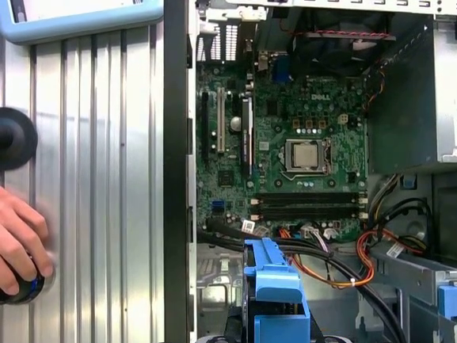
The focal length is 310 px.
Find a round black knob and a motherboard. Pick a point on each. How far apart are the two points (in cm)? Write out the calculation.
Round black knob: at (18, 134), depth: about 41.0 cm
Motherboard: at (282, 144), depth: about 43.3 cm
Offset across the image: about 35.1 cm
Depth offset = 43.3 - 41.0 = 2.3 cm
Total distance = sqrt(offset across the image^2 + depth offset^2) = sqrt(35.1^2 + 2.3^2) = 35.2 cm
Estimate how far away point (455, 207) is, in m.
0.413
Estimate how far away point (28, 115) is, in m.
0.421
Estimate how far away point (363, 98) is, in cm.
44.6
